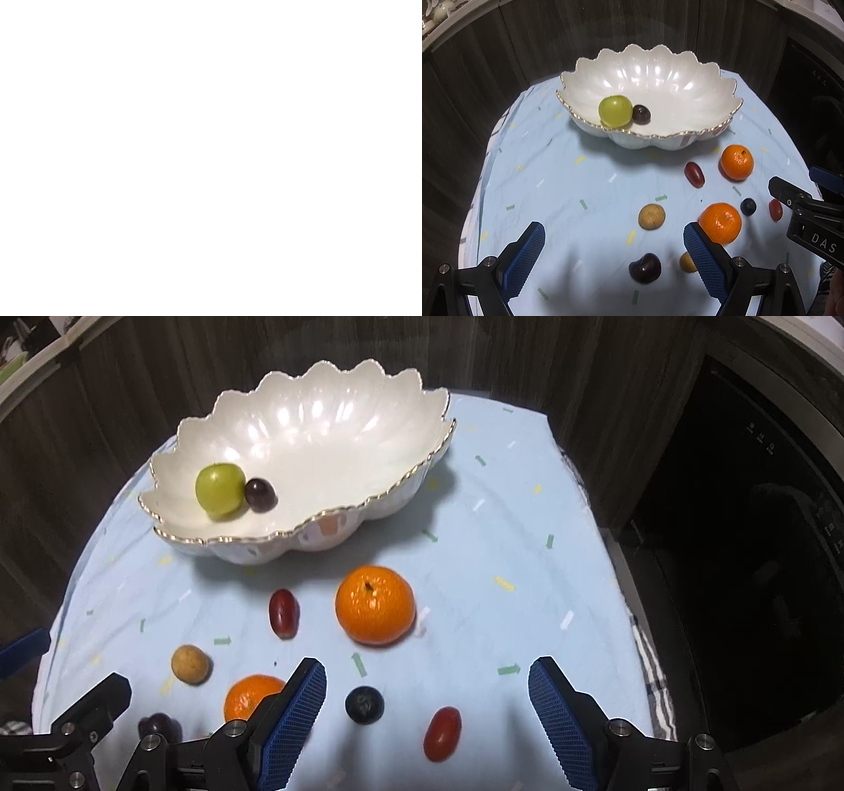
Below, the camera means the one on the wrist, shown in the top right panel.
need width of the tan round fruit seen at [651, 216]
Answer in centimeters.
2.8 cm
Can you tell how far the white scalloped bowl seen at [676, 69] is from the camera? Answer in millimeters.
311 mm
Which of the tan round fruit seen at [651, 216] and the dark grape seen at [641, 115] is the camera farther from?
the dark grape
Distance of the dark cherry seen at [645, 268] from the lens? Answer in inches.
5.6 in
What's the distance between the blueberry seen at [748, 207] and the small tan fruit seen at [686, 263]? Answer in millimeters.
103 mm
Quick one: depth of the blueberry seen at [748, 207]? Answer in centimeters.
17.0 cm
